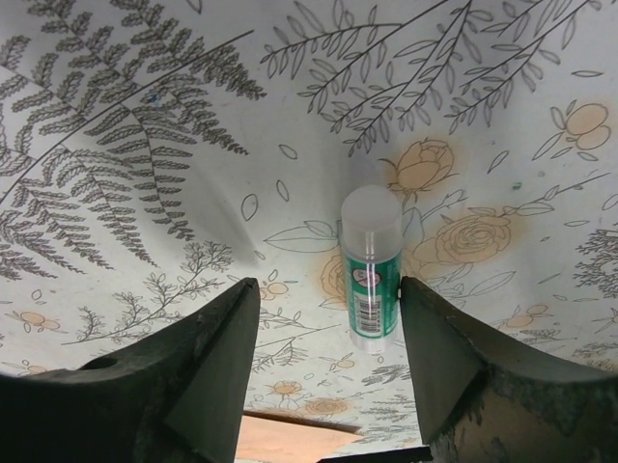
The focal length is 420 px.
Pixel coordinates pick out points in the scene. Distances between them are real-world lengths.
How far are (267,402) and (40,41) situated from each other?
22.7 centimetres

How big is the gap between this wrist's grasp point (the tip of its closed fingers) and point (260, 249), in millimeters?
28

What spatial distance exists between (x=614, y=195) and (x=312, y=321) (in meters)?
0.125

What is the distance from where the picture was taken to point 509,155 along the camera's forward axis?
11.7cm

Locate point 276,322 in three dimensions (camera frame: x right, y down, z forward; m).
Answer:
(-0.014, 0.041, 0.190)

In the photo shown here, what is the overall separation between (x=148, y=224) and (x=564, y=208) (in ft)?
0.454

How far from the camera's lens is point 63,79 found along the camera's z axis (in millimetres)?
106

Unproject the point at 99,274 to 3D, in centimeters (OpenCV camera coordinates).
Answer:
(-8.1, 1.7, 16.7)

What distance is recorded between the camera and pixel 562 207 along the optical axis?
13.1 centimetres

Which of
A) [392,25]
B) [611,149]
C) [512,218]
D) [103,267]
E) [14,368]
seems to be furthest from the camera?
[14,368]

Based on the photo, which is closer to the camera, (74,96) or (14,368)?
(74,96)

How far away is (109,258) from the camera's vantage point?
6.28 inches

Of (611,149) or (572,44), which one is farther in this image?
(611,149)

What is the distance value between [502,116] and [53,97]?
0.383 ft

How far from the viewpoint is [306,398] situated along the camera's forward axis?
258mm

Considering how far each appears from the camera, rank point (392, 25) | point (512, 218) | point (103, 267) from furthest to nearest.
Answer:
point (103, 267), point (512, 218), point (392, 25)

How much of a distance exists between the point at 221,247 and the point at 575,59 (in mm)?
120

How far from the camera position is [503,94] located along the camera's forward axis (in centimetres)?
10.3

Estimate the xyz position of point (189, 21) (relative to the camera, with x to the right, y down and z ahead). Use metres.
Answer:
(-0.026, -0.047, 0.095)

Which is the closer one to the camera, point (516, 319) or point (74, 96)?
point (74, 96)

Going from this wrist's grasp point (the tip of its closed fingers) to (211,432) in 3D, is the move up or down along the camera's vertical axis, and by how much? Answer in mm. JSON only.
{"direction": "down", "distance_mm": 25}

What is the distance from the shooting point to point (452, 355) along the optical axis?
84 millimetres

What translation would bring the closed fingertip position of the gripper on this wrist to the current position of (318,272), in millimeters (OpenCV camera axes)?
(-4, -4, 13)

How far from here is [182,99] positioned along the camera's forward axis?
4.29 inches

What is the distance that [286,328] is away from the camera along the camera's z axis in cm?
19.4

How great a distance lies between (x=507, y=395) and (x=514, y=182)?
84 millimetres

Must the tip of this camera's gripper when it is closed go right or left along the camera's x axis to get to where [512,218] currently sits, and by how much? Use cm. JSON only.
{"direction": "right", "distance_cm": 6.1}
